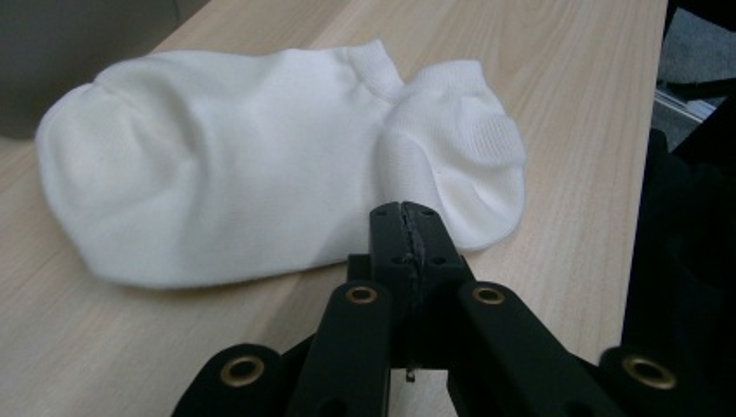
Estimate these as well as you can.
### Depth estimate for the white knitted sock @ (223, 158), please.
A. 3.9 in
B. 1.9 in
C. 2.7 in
A

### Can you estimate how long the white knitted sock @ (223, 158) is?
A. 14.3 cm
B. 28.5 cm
A

